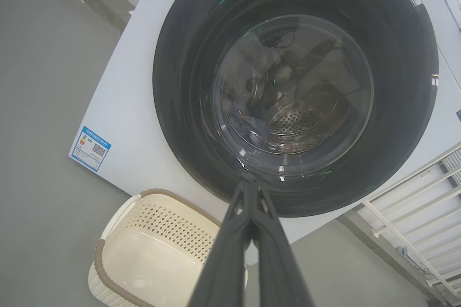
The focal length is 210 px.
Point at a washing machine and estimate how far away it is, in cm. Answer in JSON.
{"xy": [297, 95], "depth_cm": 41.4}
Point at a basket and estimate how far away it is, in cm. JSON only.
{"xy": [159, 233], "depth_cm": 55.2}
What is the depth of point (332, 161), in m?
0.45
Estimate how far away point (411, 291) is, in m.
1.74
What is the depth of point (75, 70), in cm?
65.4
